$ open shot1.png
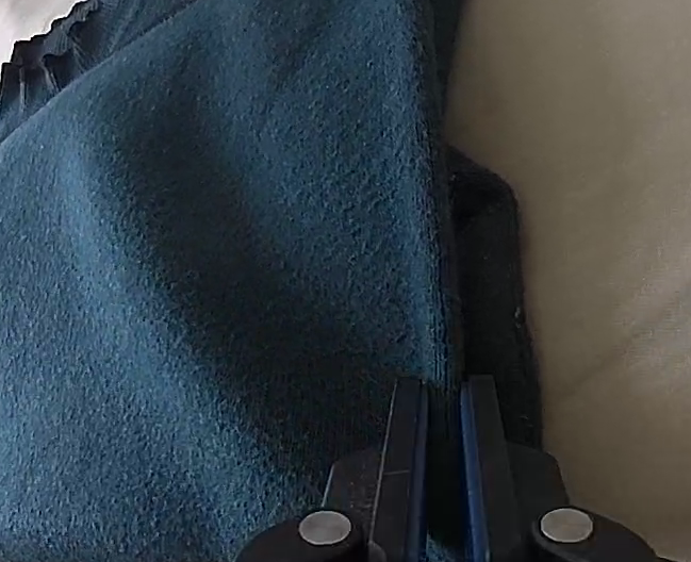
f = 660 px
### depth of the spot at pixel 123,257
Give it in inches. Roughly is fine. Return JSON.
{"result_in": 8}

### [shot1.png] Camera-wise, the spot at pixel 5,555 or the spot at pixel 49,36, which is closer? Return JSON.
{"result": "spot at pixel 5,555"}

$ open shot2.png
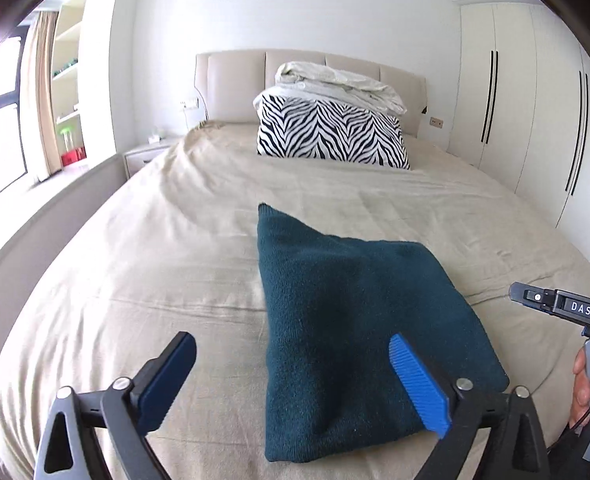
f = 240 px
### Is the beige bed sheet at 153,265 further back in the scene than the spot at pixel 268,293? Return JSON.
{"result": true}

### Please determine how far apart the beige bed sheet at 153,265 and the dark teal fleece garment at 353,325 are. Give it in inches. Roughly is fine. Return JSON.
{"result_in": 10}

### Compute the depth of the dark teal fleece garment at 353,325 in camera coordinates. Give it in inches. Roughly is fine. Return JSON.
{"result_in": 8}

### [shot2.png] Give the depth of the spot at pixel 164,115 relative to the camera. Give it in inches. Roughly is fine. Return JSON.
{"result_in": 62}

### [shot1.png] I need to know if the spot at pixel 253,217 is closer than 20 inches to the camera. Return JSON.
{"result": true}

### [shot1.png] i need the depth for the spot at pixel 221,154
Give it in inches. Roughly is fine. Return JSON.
{"result_in": 8}

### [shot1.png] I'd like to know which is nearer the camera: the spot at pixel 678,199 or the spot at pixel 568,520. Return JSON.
{"result": "spot at pixel 568,520"}

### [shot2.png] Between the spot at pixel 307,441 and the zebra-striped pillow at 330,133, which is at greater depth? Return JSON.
{"result": "zebra-striped pillow at 330,133"}

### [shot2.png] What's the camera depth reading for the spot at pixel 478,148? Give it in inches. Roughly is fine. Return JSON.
{"result_in": 65}

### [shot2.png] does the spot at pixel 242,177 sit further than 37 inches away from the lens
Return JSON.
{"result": false}

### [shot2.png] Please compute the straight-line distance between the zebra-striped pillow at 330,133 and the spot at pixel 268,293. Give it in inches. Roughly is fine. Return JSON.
{"result_in": 30}

